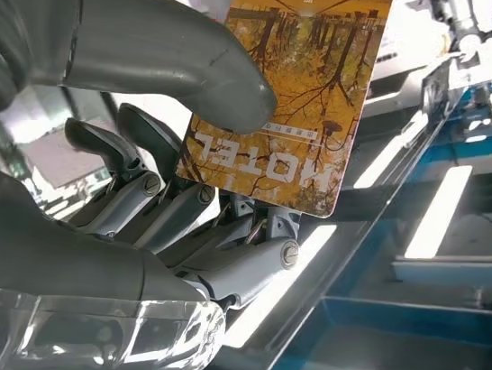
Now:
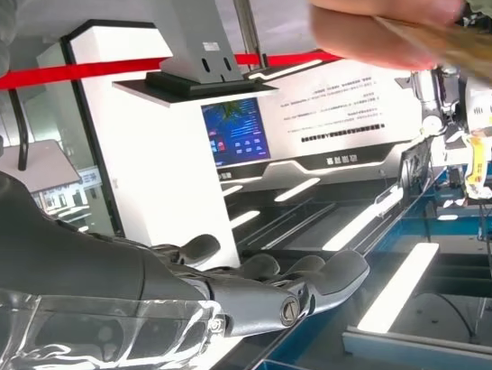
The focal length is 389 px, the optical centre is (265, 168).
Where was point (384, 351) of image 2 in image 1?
[435, 274]
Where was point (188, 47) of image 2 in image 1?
out of view
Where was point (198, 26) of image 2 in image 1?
out of view
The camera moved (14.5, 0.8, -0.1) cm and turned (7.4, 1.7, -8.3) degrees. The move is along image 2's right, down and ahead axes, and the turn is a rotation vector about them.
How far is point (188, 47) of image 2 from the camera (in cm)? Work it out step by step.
Same point in image 1: out of view, so can't triangulate
Estimated depth ≈ 122.0 cm
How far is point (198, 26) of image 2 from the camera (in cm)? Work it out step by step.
Same point in image 1: out of view, so can't triangulate
Estimated depth ≈ 126.6 cm
